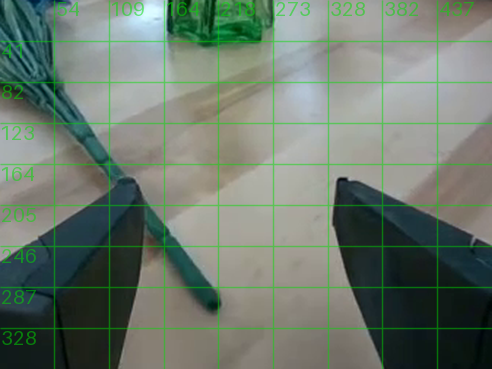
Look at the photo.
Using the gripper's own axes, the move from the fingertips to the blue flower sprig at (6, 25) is 107 millimeters left, 18 millimeters up and 142 millimeters forward.
